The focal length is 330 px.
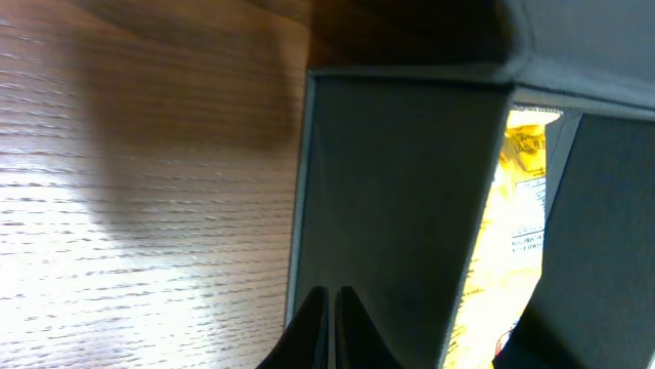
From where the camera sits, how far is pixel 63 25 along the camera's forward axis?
0.288 feet

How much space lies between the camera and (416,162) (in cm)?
8.4

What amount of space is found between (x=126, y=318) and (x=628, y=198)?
0.895 feet

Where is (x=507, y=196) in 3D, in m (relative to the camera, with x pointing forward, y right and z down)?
(0.129, 0.069, 0.004)

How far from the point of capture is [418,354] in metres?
0.088

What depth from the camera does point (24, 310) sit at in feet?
0.341

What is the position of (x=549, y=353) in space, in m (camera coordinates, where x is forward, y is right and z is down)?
(0.240, 0.160, 0.123)

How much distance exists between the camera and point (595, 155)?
214 millimetres

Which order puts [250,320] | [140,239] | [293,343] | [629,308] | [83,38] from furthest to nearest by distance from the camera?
[629,308], [250,320], [140,239], [83,38], [293,343]

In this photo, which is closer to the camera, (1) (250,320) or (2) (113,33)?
(2) (113,33)

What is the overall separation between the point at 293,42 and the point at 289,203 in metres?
0.061

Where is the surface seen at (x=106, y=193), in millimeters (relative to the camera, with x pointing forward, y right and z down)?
(105, -71, 3)

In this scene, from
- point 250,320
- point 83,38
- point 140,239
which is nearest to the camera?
point 83,38

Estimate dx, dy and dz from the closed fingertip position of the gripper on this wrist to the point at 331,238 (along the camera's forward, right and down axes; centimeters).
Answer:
(2.5, 0.1, -1.5)

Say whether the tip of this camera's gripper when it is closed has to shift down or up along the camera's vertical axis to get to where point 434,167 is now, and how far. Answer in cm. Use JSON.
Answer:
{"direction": "up", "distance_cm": 3.8}

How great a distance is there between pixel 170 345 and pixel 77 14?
0.388 ft

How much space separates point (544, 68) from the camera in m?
0.063

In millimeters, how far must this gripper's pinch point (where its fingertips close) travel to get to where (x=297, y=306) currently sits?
58

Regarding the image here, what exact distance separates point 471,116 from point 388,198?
0.106 ft

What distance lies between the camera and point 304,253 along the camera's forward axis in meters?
0.139

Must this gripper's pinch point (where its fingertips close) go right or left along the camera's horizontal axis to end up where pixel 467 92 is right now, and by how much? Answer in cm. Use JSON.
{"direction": "right", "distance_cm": 3.0}

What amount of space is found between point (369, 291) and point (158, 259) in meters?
0.076

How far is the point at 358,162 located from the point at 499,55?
5.1 centimetres

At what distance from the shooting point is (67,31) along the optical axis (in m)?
0.088

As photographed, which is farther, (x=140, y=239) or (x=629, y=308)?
(x=629, y=308)

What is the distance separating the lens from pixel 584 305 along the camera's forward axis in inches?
8.80

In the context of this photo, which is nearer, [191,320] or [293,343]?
[293,343]
